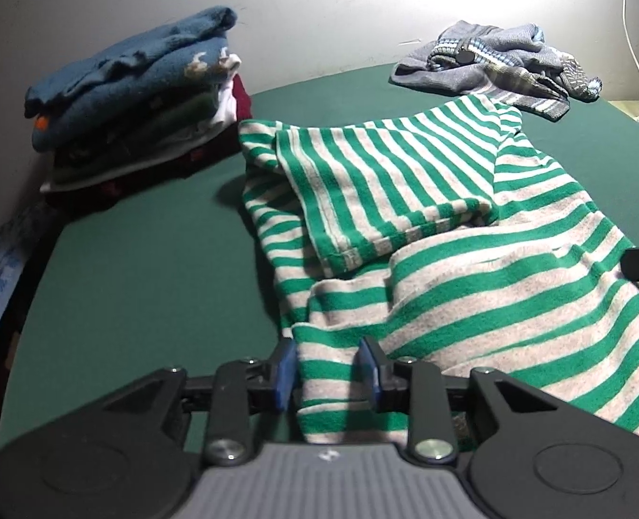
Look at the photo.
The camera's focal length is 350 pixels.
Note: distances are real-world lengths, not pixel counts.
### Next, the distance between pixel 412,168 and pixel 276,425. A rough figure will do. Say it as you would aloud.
Eight inches.

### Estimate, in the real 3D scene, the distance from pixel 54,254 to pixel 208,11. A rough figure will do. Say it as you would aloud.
Thirteen inches.

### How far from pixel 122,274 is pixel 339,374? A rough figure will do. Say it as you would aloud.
Nine inches.

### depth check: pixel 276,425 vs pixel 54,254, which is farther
Pixel 54,254.

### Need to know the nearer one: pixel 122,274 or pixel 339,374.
Pixel 339,374.

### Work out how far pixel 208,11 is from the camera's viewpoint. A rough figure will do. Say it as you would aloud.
Twelve inches.

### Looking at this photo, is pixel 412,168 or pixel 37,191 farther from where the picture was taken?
Pixel 37,191.

